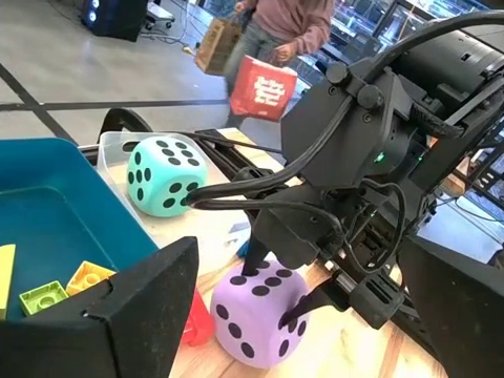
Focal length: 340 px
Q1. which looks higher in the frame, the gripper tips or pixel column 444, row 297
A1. The gripper tips

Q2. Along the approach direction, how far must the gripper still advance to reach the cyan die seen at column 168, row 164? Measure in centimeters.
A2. 30.6cm

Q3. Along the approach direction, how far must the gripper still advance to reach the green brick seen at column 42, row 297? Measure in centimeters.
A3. 15.0cm

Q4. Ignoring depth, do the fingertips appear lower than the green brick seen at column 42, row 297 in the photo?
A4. No

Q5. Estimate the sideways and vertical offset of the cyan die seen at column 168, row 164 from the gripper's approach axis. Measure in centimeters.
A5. Left: 14.1cm and down: 5.5cm

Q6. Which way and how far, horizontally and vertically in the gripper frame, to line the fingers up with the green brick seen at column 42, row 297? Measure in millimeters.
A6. Left: 215mm and down: 133mm

